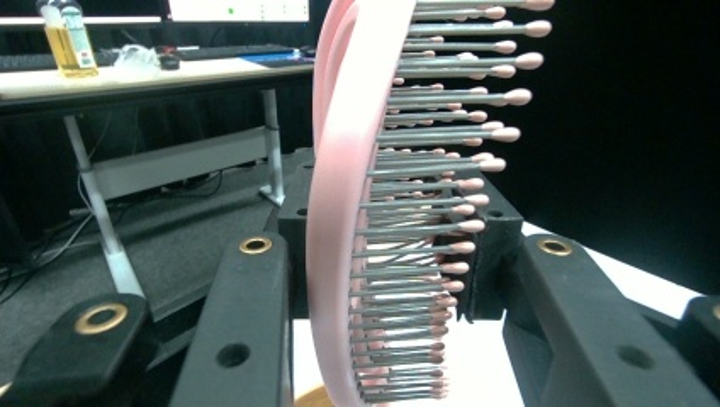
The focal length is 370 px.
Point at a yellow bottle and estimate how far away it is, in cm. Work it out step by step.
Location: (68, 39)
Edges: (50, 43), (86, 32)
Size in the image = sqrt((86 - 50)**2 + (43 - 32)**2) = 38 px
Physical size ~ 8.9 cm
Distance = focal length * physical size / size in the image = 370 * 8.9 / 38 = 86.7 cm
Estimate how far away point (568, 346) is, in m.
0.057
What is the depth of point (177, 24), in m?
1.336
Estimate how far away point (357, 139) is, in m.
0.065
